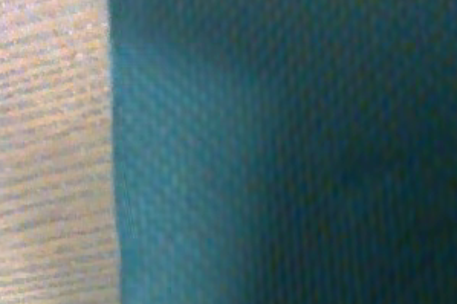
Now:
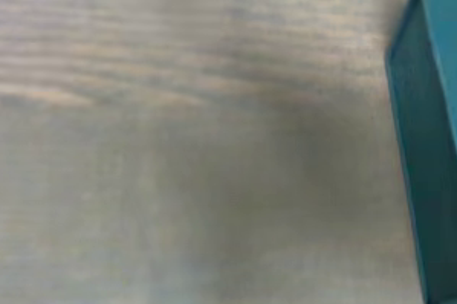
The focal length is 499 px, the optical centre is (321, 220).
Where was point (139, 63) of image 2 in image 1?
out of view
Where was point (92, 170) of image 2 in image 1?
out of view
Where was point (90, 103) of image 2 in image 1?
out of view
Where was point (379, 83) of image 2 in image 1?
out of view
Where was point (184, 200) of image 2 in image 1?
out of view
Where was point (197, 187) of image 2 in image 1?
out of view
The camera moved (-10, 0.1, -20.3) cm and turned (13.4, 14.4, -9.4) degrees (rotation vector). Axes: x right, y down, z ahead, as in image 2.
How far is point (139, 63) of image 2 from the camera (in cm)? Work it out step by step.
In image 1: out of view, so can't triangulate
Estimated depth ≈ 33.3 cm
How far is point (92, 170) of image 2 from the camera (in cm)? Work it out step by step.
In image 1: out of view, so can't triangulate
Estimated depth ≈ 31.0 cm
